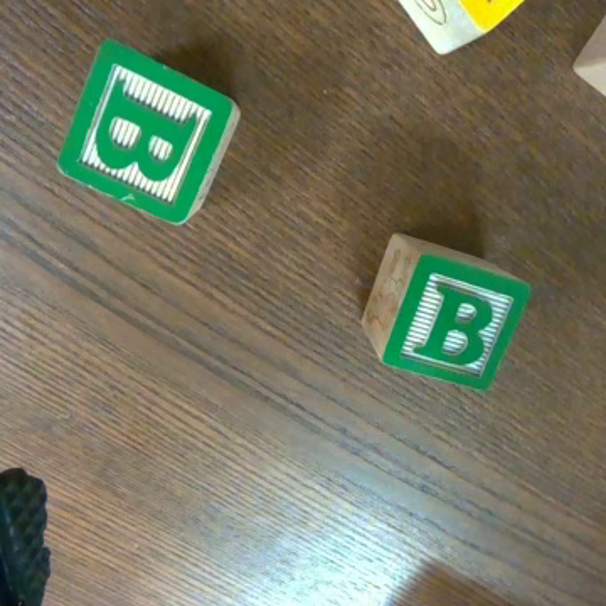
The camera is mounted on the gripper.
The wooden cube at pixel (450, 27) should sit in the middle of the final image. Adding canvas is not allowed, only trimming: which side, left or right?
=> Left.
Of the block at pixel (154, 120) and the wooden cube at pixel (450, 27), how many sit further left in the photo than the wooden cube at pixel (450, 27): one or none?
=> One.
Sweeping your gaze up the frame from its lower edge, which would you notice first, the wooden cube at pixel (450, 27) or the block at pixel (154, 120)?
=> The block.
